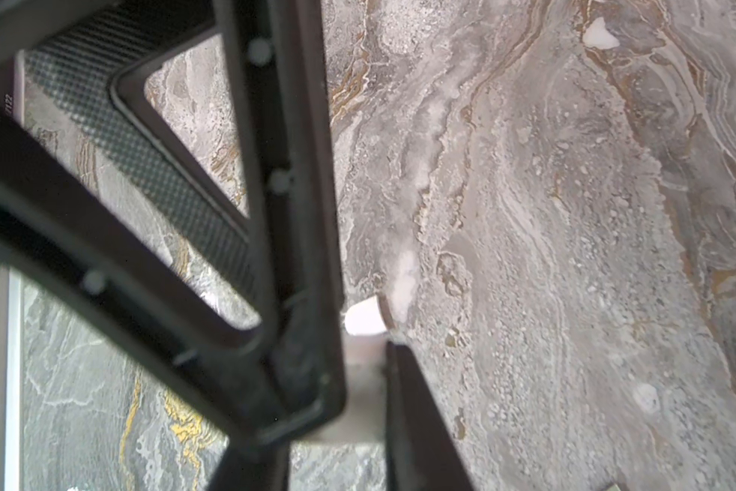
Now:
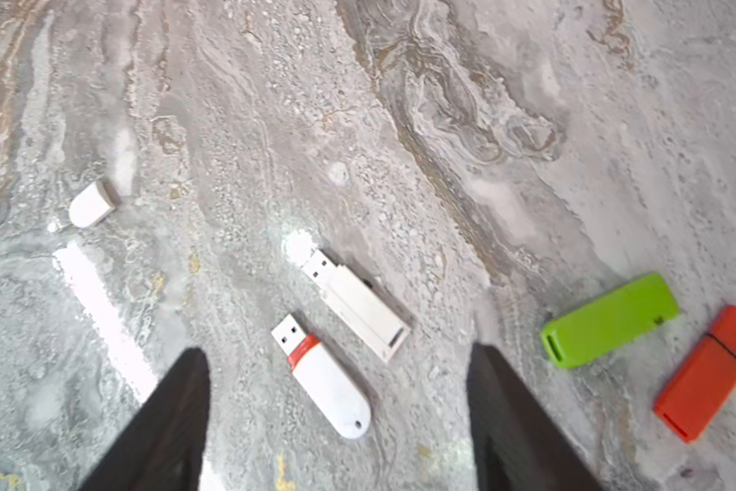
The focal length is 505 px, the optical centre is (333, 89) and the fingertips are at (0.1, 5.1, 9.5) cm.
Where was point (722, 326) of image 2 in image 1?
out of view
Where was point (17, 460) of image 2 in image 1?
out of view
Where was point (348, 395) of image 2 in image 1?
out of view
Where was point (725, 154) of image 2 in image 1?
out of view
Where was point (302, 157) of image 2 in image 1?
[602, 360]
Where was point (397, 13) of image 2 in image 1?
out of view
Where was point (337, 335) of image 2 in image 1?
out of view
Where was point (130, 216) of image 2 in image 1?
[400, 345]
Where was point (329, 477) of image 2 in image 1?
out of view
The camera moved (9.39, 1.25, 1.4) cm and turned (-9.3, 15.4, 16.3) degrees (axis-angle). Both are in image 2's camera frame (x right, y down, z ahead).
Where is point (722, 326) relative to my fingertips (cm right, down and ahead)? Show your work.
In image 1: out of view, so can't triangulate
Depth ≈ 21.3 cm
Right of the camera ≈ 16.5 cm
Down from the camera ≈ 9.3 cm
From the fingertips = (right, down, depth) − fingertips = (16.5, 9.3, 21.3) − (0.1, 5.1, 9.5) = (16.4, 4.2, 11.8) cm
If I closed now, would that point be between the fingertips? no
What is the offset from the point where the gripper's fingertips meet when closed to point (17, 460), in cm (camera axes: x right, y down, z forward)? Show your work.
In image 1: out of view, so can't triangulate
Depth ≈ 23.5 cm
Right of the camera ≈ -14.8 cm
Down from the camera ≈ 16.1 cm
From the fingertips = (right, down, depth) − fingertips = (-14.8, 16.1, 23.5) − (0.1, 5.1, 9.5) = (-14.9, 11.0, 14.0) cm
If I closed now, would that point be between the fingertips? no
